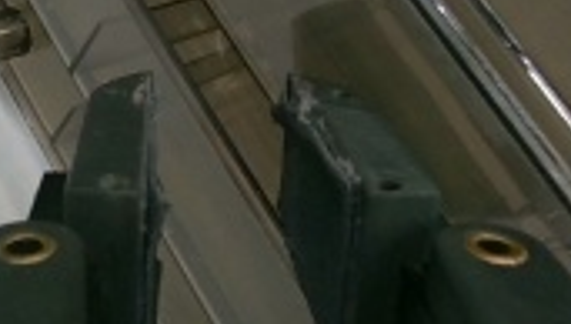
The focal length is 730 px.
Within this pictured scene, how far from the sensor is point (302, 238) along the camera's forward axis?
0.087 metres

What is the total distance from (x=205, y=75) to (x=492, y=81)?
4.0cm

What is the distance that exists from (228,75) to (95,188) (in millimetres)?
31

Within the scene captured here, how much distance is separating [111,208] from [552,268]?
41 mm

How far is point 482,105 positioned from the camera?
0.247 ft

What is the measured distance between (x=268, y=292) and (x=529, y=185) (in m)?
0.041

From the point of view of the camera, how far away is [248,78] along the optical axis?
9.6cm

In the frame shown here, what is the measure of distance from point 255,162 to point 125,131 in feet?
0.068

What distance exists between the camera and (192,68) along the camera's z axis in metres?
0.100

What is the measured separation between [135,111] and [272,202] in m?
0.023

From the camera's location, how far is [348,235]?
0.248 feet

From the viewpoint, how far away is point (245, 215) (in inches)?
4.03

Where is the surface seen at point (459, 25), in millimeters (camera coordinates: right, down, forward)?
(17, -14, 77)

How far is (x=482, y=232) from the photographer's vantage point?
0.240 ft

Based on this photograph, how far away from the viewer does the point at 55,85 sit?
0.492 ft

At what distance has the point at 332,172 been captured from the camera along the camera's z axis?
7.8 cm

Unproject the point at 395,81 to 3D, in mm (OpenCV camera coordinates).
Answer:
(12, -9, 84)

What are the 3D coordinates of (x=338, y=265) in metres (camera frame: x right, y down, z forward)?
(0.005, 0.010, 0.078)
